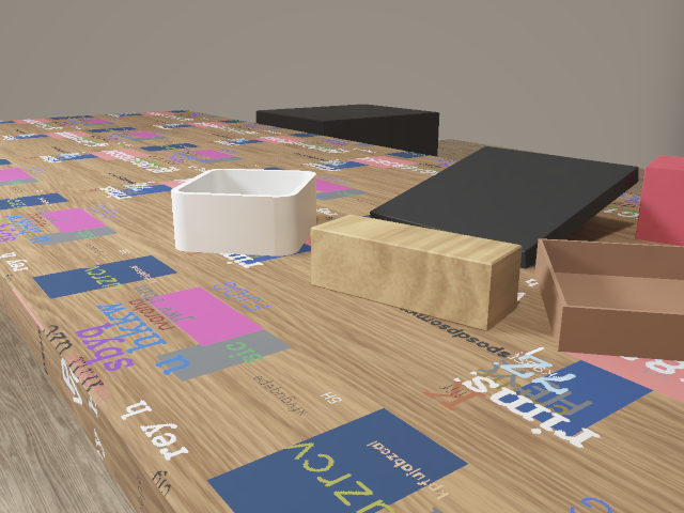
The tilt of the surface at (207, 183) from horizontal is 90°.
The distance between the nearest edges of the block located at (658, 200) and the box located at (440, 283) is 17.5 centimeters.
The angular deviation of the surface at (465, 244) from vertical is 90°.
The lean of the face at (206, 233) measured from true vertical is 0°.
